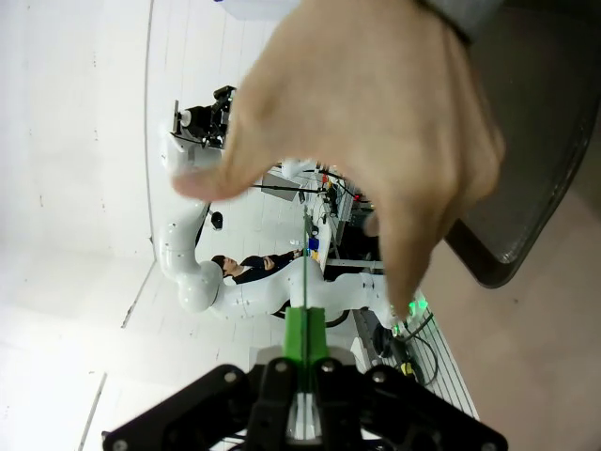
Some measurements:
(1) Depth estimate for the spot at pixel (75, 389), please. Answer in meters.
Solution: 2.164 meters
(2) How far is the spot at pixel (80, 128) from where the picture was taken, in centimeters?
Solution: 273.2 centimeters
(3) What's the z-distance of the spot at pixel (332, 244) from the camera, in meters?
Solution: 2.123 meters
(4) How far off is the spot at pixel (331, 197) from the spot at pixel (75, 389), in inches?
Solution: 101.8 inches
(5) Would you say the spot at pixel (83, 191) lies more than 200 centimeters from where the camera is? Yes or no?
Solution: yes
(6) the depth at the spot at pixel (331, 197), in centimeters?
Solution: 216.4 centimeters
